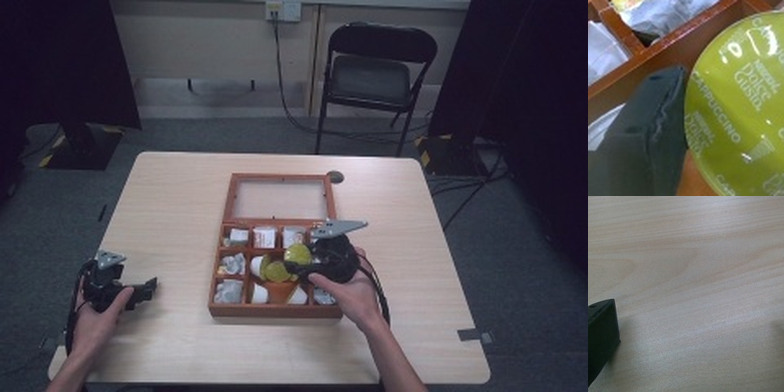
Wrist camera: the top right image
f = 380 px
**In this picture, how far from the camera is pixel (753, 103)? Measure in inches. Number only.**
3.4

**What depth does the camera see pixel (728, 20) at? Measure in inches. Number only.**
8.2

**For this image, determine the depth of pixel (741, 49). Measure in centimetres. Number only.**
8.7

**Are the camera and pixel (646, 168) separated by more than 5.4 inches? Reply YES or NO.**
NO

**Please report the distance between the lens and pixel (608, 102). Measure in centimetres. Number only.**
19.9

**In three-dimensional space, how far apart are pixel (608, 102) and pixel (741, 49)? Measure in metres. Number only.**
0.123

